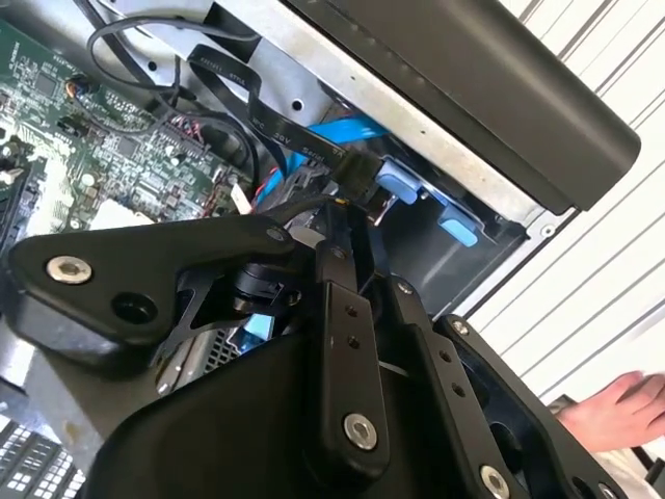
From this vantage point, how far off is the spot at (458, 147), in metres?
0.136m
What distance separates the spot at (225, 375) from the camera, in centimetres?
7.3cm
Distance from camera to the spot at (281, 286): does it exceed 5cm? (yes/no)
yes
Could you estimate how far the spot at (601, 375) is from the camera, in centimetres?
55.7cm
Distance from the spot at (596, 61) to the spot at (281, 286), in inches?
11.2in
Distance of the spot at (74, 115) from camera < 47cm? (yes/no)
yes
